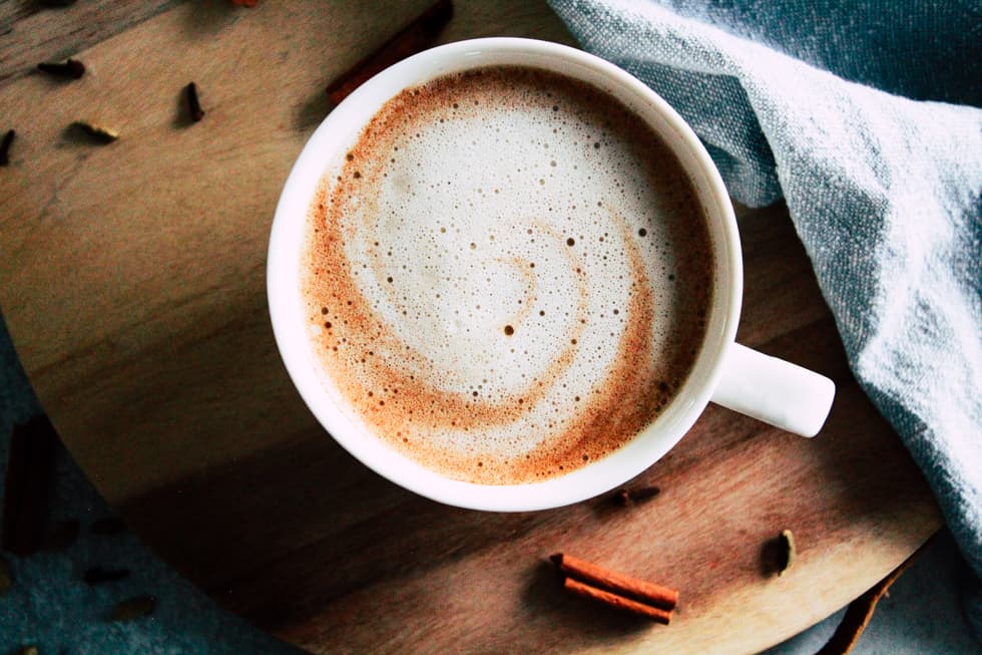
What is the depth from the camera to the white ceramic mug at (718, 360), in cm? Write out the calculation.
Edge pixels: (291, 381), (830, 381)
Physical span across the line of sight ≈ 12.1 cm
Span in the image = 830 − 291 = 539 px
Focal length ≈ 1480 px
Depth = focal length × physical span / span in the image = 1480 × 12.1 / 539 = 33.2 cm
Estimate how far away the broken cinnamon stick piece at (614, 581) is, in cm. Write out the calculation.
Edge pixels: (553, 561), (678, 602)
Physical span across the line of sight ≈ 3.2 cm
Span in the image = √((678 − 553)² + (602 − 561)²) = 132 px
Depth = focal length × physical span / span in the image = 1480 × 3.2 / 132 = 35.9 cm
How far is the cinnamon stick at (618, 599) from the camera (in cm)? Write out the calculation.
Edge pixels: (564, 583), (671, 619)
Physical span across the line of sight ≈ 2.8 cm
Span in the image = √((671 − 564)² + (619 − 583)²) = 113 px
Depth = focal length × physical span / span in the image = 1480 × 2.8 / 113 = 36.7 cm
